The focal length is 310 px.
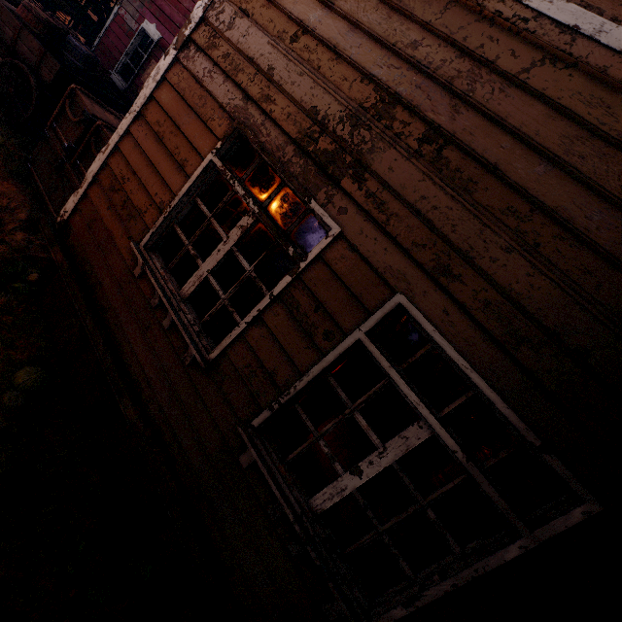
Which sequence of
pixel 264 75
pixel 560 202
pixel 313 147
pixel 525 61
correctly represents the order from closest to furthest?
pixel 560 202 < pixel 525 61 < pixel 313 147 < pixel 264 75

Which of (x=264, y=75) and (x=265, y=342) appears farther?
(x=264, y=75)

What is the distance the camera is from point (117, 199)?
10.6 feet

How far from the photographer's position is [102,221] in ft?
10.9

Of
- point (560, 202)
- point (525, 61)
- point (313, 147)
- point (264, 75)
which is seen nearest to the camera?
point (560, 202)

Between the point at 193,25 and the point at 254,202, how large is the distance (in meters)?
2.00

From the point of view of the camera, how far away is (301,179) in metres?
2.32

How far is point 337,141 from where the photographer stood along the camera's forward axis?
224 cm

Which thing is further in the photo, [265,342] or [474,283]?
[265,342]

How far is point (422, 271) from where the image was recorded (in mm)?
1925

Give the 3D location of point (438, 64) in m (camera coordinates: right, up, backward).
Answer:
(0.81, 1.56, -1.97)

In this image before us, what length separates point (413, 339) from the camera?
6.82 feet

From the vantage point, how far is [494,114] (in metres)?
1.81

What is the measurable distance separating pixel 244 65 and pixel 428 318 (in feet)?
8.58

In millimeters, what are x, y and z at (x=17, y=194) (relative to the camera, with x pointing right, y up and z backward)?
(-4792, 1899, -5086)

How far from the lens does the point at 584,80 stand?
1.66m

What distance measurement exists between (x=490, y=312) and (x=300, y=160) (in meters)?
1.69

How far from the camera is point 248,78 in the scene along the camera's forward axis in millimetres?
2623

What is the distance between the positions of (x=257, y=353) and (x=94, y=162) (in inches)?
117

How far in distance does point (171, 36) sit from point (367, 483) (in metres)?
10.6

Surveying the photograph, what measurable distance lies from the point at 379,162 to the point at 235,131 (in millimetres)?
1325

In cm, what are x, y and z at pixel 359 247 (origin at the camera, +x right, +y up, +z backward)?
(32, 43, -209)

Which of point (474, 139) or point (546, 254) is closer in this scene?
point (546, 254)
